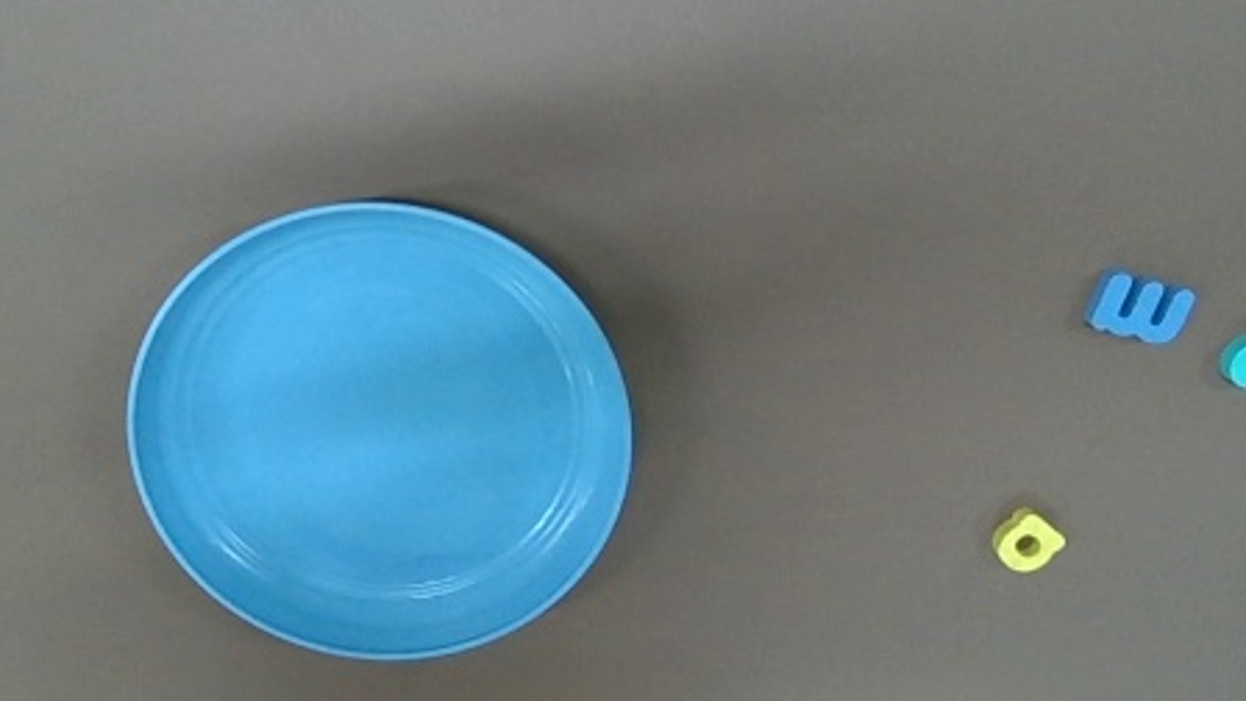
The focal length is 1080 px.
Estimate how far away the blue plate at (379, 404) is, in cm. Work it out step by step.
True span: about 19.6 cm
Edge pixels: (129, 431), (629, 431)
Apparent span = 629 - 129 = 500 px
Distance = focal length * true span / apparent span = 1080 * 19.6 / 500 = 42.3 cm
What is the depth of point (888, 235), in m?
0.416
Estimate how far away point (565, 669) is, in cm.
48.6
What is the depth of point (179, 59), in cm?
39.4
